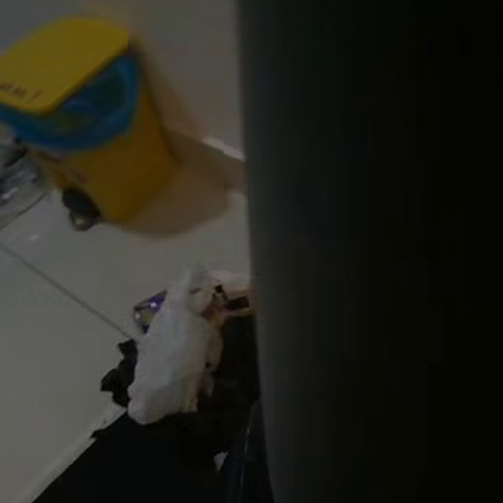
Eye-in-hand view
<question>Give me the width of the yellow bin near 67,88, please. Answer in centimeters. Reply in plain English.</question>
<answer>Best guess: 18.1 cm.</answer>
<question>Estimate the actual length of the yellow bin near 67,88. Answer in centimeters. Reply in plain English.</question>
<answer>Maybe 25.9 cm.</answer>
<question>How far away from the viewer does the yellow bin near 67,88 sit, in centimeters? Reply in plain English.</question>
<answer>The yellow bin near 67,88 sits about 76.9 cm away.</answer>
